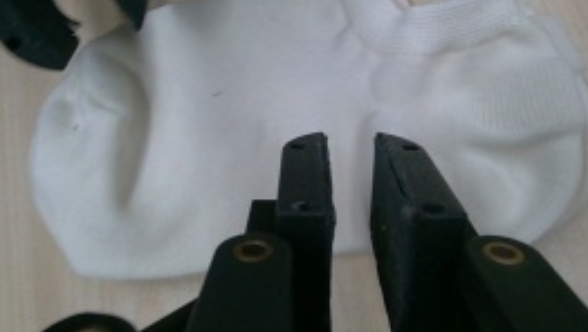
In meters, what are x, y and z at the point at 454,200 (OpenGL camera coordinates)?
(0.024, -0.005, -0.074)

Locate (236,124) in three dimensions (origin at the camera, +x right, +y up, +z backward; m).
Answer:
(-0.018, 0.013, -0.155)

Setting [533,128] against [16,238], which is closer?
[533,128]

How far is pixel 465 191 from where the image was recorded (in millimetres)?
138

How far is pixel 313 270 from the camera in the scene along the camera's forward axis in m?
0.073

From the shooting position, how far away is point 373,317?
0.136 m

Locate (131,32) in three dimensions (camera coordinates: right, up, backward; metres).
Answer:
(-0.055, 0.046, -0.165)

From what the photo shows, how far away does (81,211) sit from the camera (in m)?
0.157

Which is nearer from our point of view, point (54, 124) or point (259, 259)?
point (259, 259)

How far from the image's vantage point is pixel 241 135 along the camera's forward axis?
15.4 centimetres

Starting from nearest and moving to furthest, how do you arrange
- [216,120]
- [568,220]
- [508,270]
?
[508,270] < [568,220] < [216,120]

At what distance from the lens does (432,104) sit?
0.143 metres

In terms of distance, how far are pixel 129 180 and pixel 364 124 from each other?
0.251ft

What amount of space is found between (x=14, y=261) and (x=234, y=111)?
8.5cm

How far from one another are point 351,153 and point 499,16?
0.195 feet

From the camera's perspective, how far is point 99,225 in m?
0.155

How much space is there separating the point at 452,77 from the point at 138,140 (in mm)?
101

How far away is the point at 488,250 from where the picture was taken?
0.068 meters

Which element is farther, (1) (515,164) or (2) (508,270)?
(1) (515,164)

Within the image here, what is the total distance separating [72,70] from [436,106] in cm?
11.9

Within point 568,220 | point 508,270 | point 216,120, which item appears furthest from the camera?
point 216,120

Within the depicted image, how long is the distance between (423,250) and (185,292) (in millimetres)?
95

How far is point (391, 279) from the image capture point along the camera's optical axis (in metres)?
0.081
